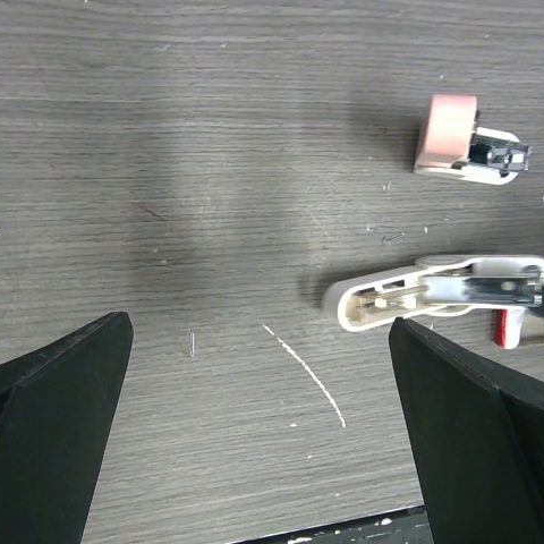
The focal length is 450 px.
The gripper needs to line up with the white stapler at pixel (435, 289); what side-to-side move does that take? Should be 0.085 m to the right.
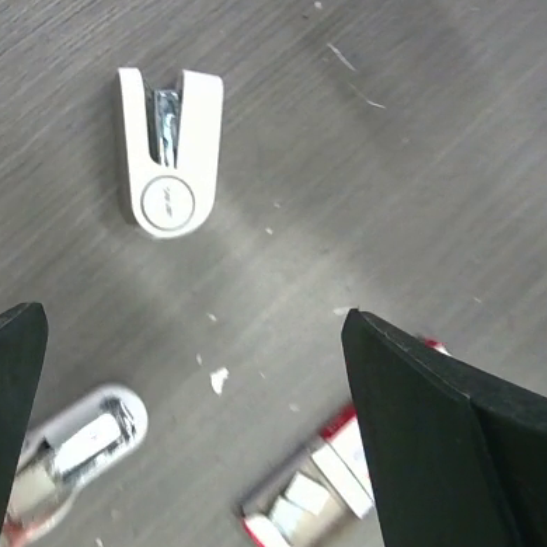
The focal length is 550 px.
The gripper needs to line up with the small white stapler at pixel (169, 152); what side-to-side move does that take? Should be 0.010 m to the left.
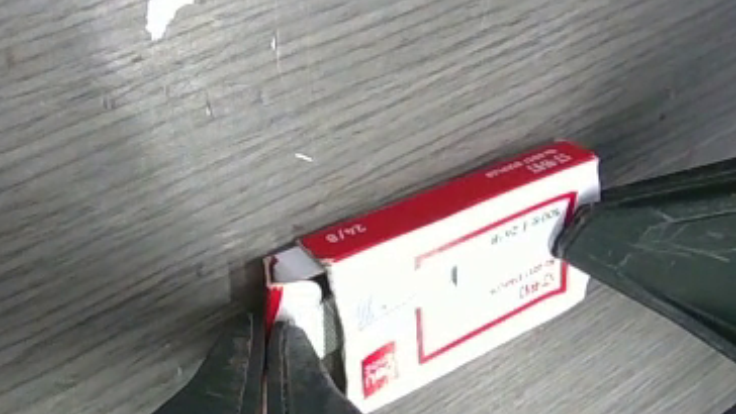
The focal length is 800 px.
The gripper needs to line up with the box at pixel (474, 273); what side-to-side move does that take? Should be 0.044 m to the right.
